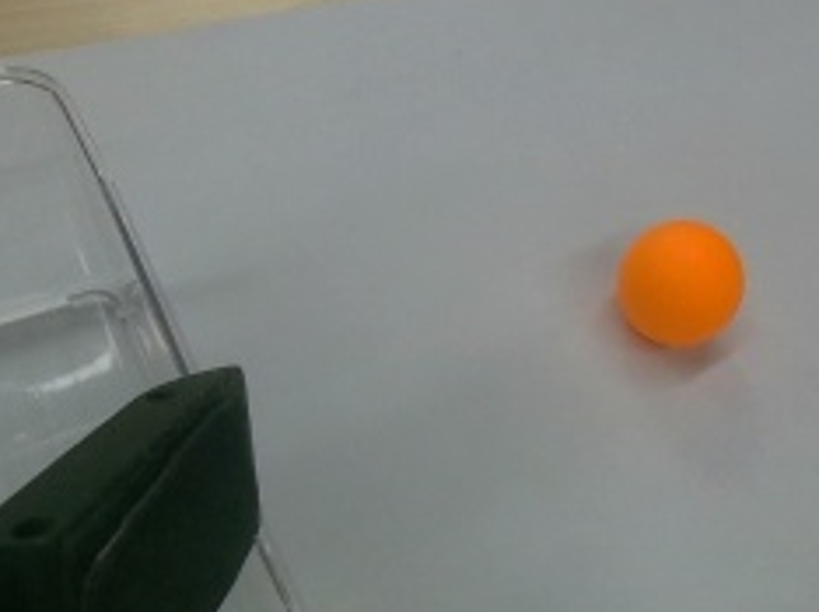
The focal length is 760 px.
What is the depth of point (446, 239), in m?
0.265
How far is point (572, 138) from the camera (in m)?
0.307
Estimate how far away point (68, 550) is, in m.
0.060
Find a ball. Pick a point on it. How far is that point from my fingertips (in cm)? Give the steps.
Where the fingertips would meet: pixel (569, 403), depth ≈ 11.4 cm
Ball: pixel (680, 285), depth ≈ 23.0 cm
Forward = object depth - fingertip depth = 23.0 - 11.4 = 11.6 cm
Right of the fingertips ≈ 4.4 cm
Down from the fingertips ≈ -2.8 cm
Distance = √(forward² + right² + down²) = √(11.6² + 4.4² + (-2.8)²) = 12.7 cm
